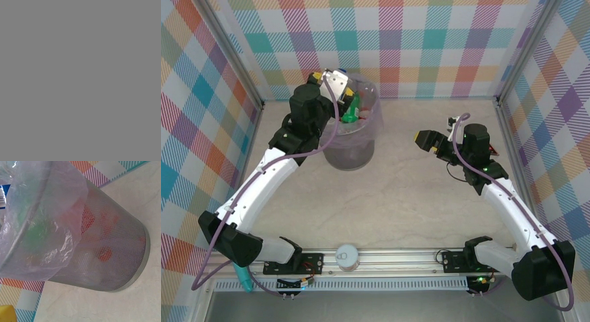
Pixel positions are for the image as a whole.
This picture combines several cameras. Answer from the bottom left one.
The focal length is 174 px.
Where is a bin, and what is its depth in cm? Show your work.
Position in the image: (116, 252)
Endpoints: (91, 289), (121, 207)
Span in pixels = √((121 - 91)² + (289 - 207)²) = 87 px
Real span ≈ 18.7 cm
Depth = focal length × real span / span in pixels = 174 × 18.7 / 87 = 37.4 cm
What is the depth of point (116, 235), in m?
0.327
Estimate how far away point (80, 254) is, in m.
0.307
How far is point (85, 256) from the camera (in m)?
0.316
